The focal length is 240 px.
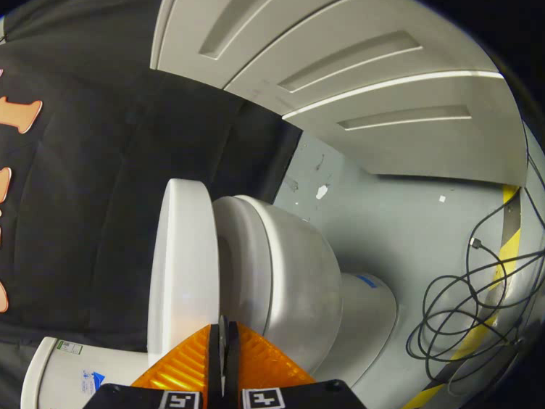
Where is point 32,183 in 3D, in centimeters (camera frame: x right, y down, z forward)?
(-91.6, -14.5, 57.0)

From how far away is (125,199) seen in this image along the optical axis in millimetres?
826

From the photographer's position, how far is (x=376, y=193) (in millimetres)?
735

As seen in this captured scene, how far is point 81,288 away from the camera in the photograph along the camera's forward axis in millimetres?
720

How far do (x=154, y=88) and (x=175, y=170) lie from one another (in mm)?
438

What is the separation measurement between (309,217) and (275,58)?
78.3cm

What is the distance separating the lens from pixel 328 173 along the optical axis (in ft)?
3.079

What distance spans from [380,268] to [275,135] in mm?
868

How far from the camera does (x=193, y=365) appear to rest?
3.28 inches

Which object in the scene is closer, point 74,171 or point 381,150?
point 381,150

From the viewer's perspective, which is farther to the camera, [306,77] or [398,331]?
[398,331]

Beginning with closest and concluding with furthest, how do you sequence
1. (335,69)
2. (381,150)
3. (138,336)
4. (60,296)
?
(335,69), (381,150), (60,296), (138,336)

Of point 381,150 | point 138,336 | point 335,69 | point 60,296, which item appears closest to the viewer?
point 335,69

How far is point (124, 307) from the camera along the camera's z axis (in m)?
0.843

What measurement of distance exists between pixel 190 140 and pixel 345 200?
0.686m

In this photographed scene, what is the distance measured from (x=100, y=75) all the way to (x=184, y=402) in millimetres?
1163

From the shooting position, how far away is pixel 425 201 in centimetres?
58.3

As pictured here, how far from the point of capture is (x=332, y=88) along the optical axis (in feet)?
1.057

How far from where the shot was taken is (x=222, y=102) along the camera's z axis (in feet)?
3.265

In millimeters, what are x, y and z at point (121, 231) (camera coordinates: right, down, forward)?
(-614, 115, 825)

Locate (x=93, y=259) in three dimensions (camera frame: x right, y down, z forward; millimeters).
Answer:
(-737, 245, 755)

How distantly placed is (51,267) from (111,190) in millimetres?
480

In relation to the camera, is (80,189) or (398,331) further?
(80,189)
